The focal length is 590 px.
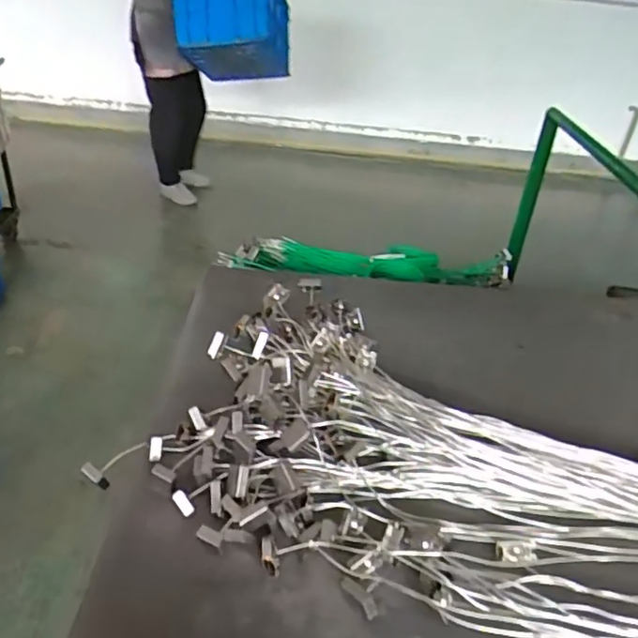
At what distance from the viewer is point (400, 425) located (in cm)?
71.2

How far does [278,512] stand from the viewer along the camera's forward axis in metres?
0.616

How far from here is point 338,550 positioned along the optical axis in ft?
1.980

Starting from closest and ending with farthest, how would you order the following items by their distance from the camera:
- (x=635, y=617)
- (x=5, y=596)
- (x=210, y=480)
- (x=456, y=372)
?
1. (x=635, y=617)
2. (x=210, y=480)
3. (x=456, y=372)
4. (x=5, y=596)

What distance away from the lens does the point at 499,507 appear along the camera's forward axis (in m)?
0.658

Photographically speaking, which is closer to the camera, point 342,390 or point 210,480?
point 210,480

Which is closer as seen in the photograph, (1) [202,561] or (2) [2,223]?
(1) [202,561]

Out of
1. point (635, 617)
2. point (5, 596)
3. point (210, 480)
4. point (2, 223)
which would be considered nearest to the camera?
point (635, 617)

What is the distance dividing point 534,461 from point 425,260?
1007 mm

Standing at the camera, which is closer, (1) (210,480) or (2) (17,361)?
(1) (210,480)

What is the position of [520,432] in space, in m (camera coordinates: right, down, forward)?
(0.238, 0.135, 0.703)

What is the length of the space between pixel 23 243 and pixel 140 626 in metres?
2.359

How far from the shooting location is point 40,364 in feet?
6.545

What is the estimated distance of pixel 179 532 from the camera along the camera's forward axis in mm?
623

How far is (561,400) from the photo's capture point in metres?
0.952

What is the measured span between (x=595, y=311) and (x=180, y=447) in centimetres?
73.1

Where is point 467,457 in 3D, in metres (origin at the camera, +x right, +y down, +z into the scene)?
(0.171, 0.159, 0.685)

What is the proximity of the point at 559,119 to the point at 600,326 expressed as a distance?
0.855m

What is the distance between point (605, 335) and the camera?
101.0 centimetres

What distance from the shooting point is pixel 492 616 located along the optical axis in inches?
20.97

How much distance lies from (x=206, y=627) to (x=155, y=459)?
0.194 metres

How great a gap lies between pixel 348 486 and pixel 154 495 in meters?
0.213

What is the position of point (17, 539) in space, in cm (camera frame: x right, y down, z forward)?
(-73.2, 53.6, 144.4)
